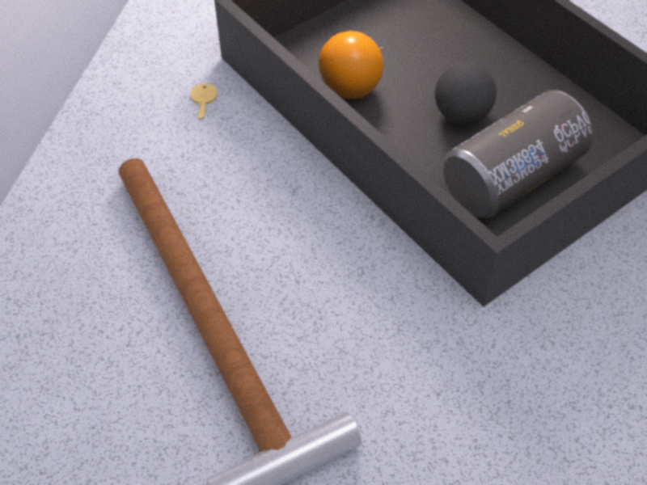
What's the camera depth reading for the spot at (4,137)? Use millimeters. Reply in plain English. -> Somewhere near 1028 mm.
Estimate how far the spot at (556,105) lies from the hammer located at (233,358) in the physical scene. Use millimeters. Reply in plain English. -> Close to 350 mm.
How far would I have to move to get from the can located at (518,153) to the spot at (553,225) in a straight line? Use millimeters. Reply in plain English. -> Around 72 mm.
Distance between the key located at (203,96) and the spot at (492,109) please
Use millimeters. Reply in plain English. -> 279 mm or so.
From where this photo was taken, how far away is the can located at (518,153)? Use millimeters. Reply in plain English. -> Roughly 750 mm.
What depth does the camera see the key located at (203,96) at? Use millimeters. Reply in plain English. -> The key located at (203,96) sits about 881 mm away.
